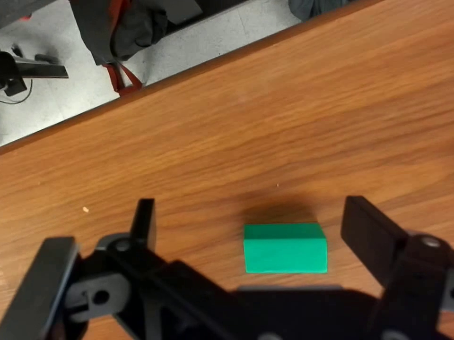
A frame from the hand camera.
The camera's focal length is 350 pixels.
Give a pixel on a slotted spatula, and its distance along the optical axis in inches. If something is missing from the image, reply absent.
absent
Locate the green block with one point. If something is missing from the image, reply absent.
(286, 255)
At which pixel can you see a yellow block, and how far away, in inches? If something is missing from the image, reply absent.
absent
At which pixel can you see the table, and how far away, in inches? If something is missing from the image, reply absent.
(193, 155), 11.1 in
